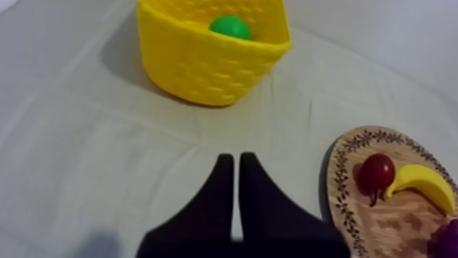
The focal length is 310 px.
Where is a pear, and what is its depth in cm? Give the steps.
Pixel: (231, 26)
Edges: (213, 22), (249, 30)
Span in the image = √((249 - 213)² + (30 - 22)²) = 37 px
Physical span ≈ 5.8 cm
Depth = focal length · physical span / span in the image = 310 · 5.8 / 37 = 48.6 cm
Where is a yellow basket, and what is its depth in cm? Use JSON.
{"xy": [204, 67], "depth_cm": 35.2}
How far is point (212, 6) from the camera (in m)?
0.516
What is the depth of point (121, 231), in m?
0.259
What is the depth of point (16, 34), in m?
0.388
